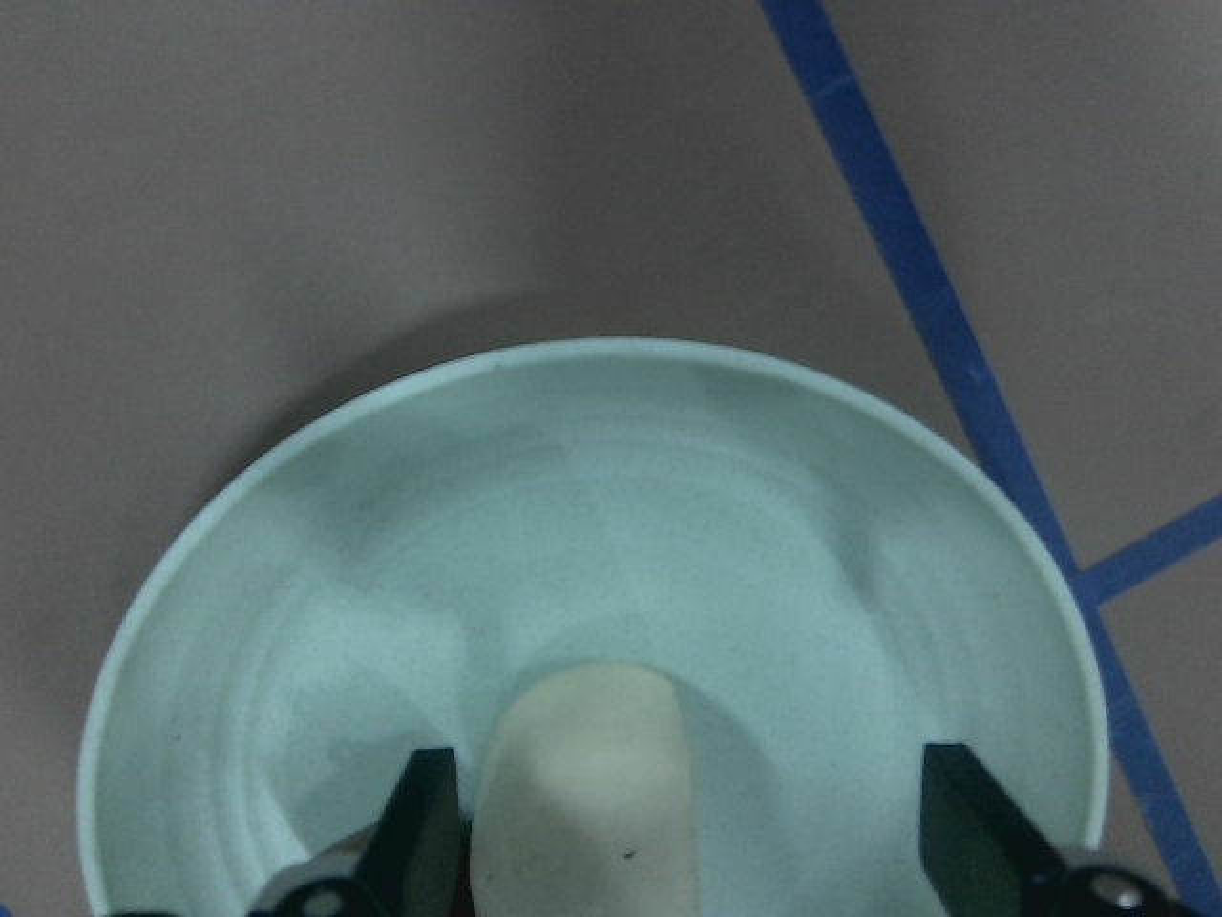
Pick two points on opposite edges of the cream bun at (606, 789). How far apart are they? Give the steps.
Actual span: about 4.0 cm
Edges: (480, 789), (692, 789)
Span in the image = 692 - 480 = 212 px
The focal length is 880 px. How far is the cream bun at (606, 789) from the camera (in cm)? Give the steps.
Distance = focal length * actual span / span in the image = 880 * 4.0 / 212 = 16.6 cm
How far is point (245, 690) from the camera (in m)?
0.178
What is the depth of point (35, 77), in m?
0.153
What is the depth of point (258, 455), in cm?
17.3
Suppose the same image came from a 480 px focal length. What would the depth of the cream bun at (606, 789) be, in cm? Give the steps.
Distance = focal length * actual span / span in the image = 480 * 4.0 / 212 = 9.1 cm
